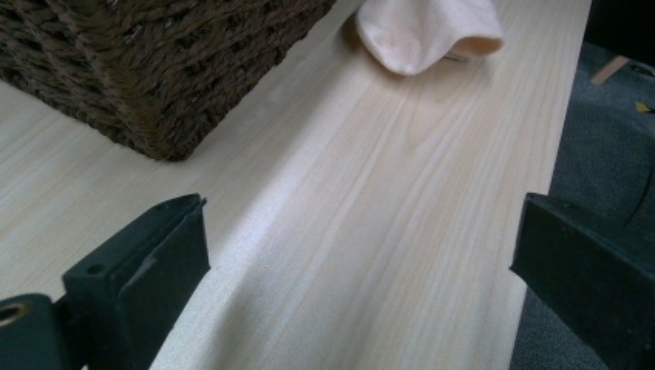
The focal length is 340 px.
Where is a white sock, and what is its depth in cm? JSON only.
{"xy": [413, 30], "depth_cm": 19.3}
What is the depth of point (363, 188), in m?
0.157
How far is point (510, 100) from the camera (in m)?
0.200
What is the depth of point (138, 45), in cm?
10.3
